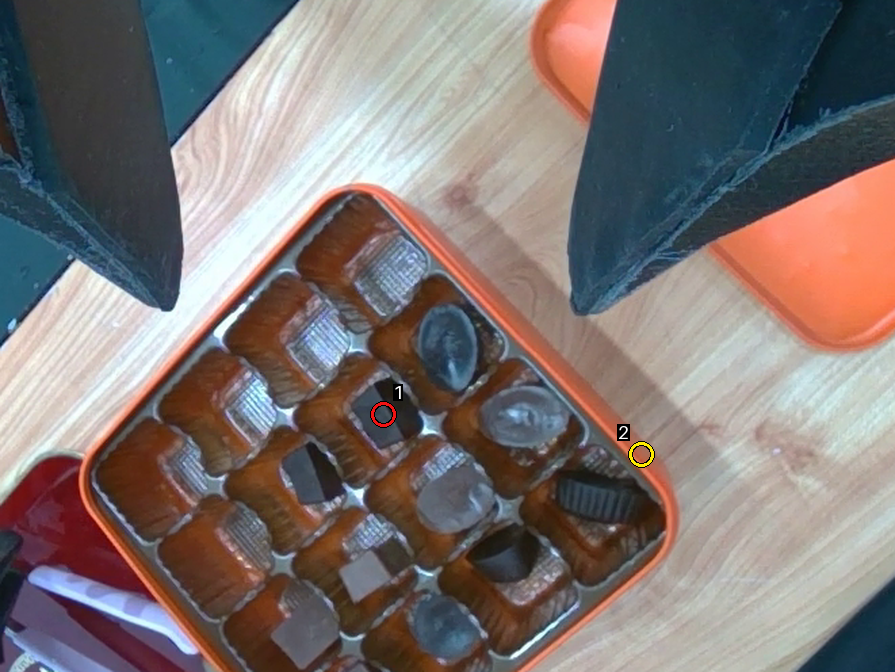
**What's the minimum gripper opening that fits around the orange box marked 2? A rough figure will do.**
~19 centimeters

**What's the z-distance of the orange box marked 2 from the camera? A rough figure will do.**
~32 centimeters

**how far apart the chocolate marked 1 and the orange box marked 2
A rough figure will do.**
~10 centimeters

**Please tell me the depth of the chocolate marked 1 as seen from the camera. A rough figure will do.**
~36 centimeters

